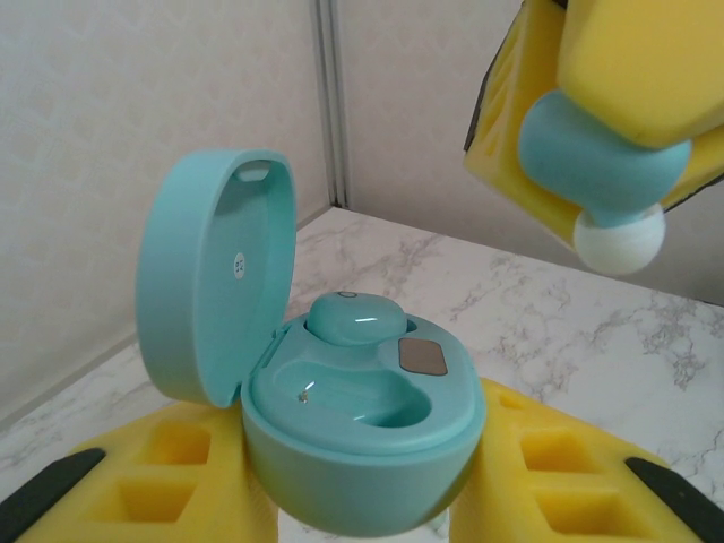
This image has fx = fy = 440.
**Question:** Estimate the distance between the camera and the case at [362, 442].
A: 1 inch B: 2 inches
**Answer:** B

**Question:** What distance separates the case at [362, 442] from the spot at pixel [191, 95]?
A: 6 inches B: 12 inches C: 51 inches D: 25 inches
**Answer:** D

**Question:** Am I right that the spot at pixel [191, 95] is closer to the camera than the spot at pixel [289, 359], or not?
A: No B: Yes
**Answer:** A

**Question:** Determine the distance from the spot at pixel [32, 298] to the spot at pixel [289, 359].
A: 22 inches B: 12 inches
**Answer:** A

**Question:** How much distance separates the camera from the spot at pixel [234, 301]?
**Answer:** 3 inches.

